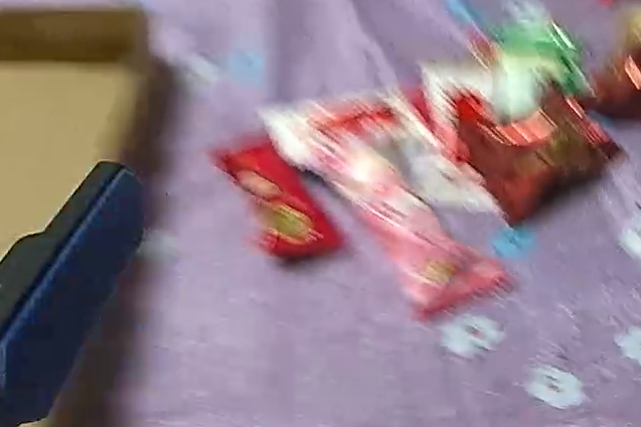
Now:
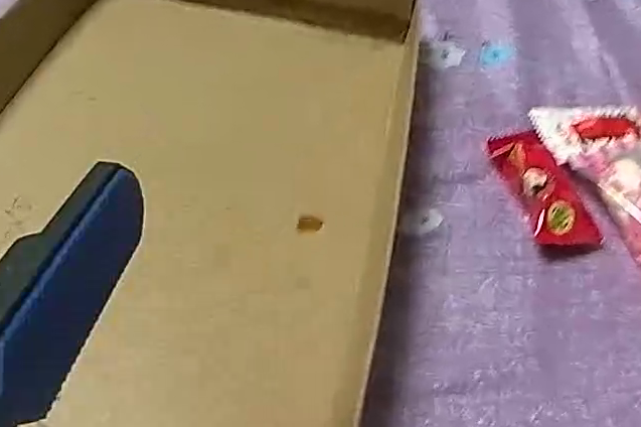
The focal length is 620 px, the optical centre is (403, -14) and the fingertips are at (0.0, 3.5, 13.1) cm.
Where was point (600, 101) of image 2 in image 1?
[354, 93]
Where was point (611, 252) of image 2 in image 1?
[359, 255]
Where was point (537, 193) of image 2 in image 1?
[269, 200]
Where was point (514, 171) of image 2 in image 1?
[247, 181]
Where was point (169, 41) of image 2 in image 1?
out of view
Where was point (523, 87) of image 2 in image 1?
[273, 91]
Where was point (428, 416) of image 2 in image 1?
out of view
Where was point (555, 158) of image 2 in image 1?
[287, 161]
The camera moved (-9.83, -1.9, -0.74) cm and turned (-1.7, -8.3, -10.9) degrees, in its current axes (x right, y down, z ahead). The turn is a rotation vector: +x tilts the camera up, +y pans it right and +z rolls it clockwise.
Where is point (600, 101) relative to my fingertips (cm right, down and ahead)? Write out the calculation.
Match in image 1: (354, 93)
Lens distortion: small
With the camera's turn undone = (354, 93) rotated by (1.7, 8.3, 10.9) degrees = (426, 71)
Disparity in x = 426 - 600 = -174 px
Pixels from centre = 426 - 403 = 23 px
Depth = (focal length * move right - pixels from centre * move ahead) / disparity = (620 * (-9.83) - 23 * (-0.74)) / (-174) = (-6094.6 - (-17.02)) / (-174) = -6077.58 / (-174) = 34.9 cm
Right of the camera ~ 11.6 cm
Down from the camera ~ 6.7 cm
Offset = (right, down, depth) - fingertips = (11.6, 6.7, 34.9) - (0.0, 3.5, 13.1) = (11.6, 3.2, 21.8) cm
Would the fingertips close on that exact spot? no
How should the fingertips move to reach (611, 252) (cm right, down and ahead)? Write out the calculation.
Match in image 1: (359, 255)
Lens distortion: too large to triangulate
Depth ~ 25.3 cm
Right of the camera ~ 9.5 cm
Down from the camera ~ 12.1 cm
Offset = (right, down, depth) - fingertips = (9.5, 12.1, 25.3) - (0.0, 3.5, 13.1) = (9.5, 8.6, 12.2) cm
Would the fingertips close on that exact spot? no
